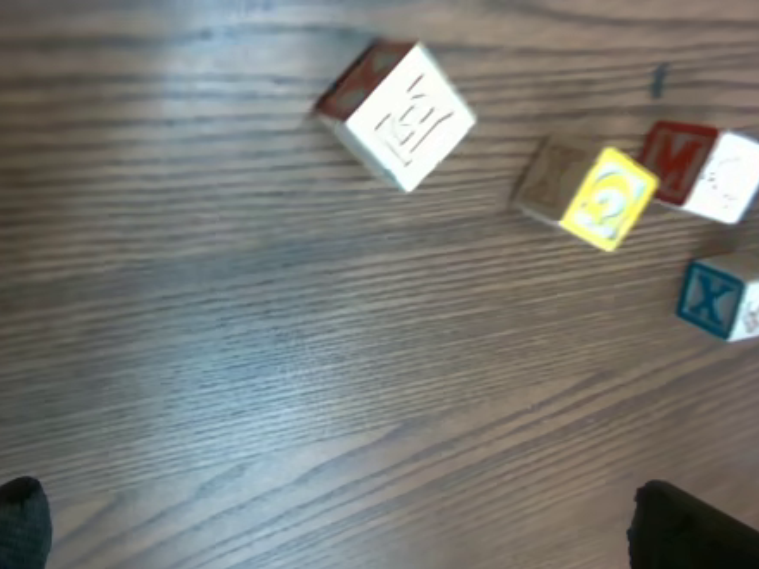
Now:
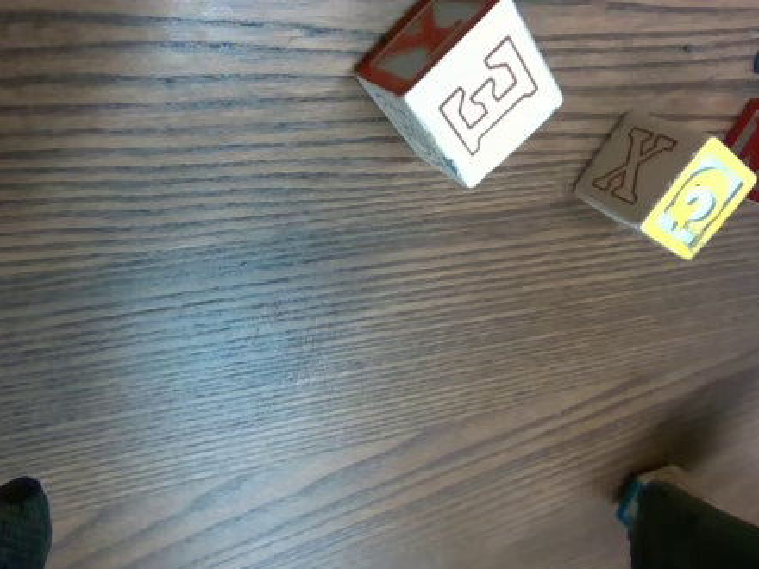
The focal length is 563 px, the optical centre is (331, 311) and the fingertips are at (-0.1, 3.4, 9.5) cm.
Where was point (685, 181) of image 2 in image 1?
[593, 184]
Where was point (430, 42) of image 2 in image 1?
[366, 82]
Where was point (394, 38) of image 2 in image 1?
[343, 83]
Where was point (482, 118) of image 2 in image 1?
[410, 136]
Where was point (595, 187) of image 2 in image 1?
[527, 196]
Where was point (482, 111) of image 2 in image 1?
[409, 131]
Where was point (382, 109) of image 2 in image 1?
[338, 137]
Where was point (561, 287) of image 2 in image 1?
[512, 287]
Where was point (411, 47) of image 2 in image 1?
[354, 87]
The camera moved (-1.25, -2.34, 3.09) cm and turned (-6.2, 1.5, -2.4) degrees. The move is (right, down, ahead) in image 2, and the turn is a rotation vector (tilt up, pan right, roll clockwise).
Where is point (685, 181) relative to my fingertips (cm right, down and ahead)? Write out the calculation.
In image 1: (593, 184)
Lens distortion: small
Corrected for the turn = (593, 184) rotated by (6.2, -1.5, 2.4) degrees = (589, 131)
Disparity in x = 589 - 685 = -96 px
Pixels from centre = 589 - 331 = 258 px
Depth = (focal length * move right - pixels from centre * move ahead) / disparity = (563 * (-1.25) - 258 * 3.09) / (-96) = (-703.75 - 797.22) / (-96) = -1500.97 / (-96) = 15.6 cm
Right of the camera: about 10.0 cm
Down from the camera: about -3.6 cm
Offset = (right, down, depth) - fingertips = (10.0, -3.6, 15.6) - (-0.1, 3.4, 9.5) = (10.1, -7.0, 6.1) cm
Is that point where the fingertips would close? no
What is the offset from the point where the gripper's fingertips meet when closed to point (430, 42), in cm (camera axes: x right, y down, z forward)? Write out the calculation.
In image 1: (366, 82)
Lens distortion: small
Corrected for the turn = (366, 82) rotated by (6.2, -1.5, 2.4) degrees = (364, 9)
Disparity in x = 364 - 430 = -66 px
Pixels from centre = 364 - 331 = 33 px
Depth = (focal length * move right - pixels from centre * move ahead) / disparity = (563 * (-1.25) - 33 * 3.09) / (-66) = (-703.75 - 101.97) / (-66) = -805.72 / (-66) = 12.2 cm
Right of the camera = (x - centre x) * depth / focal length = (430 - 331) * 12.2 / 563 = 2.1 cm
Down from the camera = (y - centre y) * depth / focal length = (42 - 311) * 12.2 / 563 = -5.8 cm
Offset = (right, down, depth) - fingertips = (2.1, -5.8, 12.2) - (-0.1, 3.4, 9.5) = (2.2, -9.2, 2.7) cm
Is that point where the fingertips would close? no
